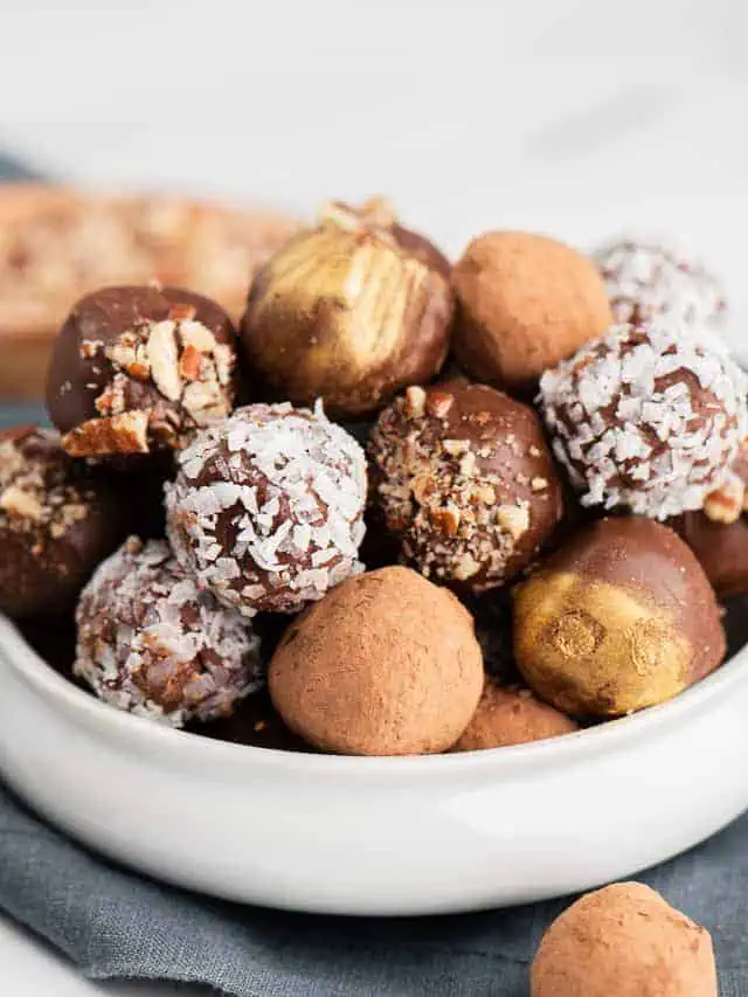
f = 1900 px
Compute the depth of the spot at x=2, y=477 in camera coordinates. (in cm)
30.9 centimeters
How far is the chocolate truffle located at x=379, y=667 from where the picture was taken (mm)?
274 millimeters
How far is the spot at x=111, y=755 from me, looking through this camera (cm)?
29.2 centimeters
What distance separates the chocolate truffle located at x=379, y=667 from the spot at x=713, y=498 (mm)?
67 millimeters
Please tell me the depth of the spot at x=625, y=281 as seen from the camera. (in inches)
13.0 inches
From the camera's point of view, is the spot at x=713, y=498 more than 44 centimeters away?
No
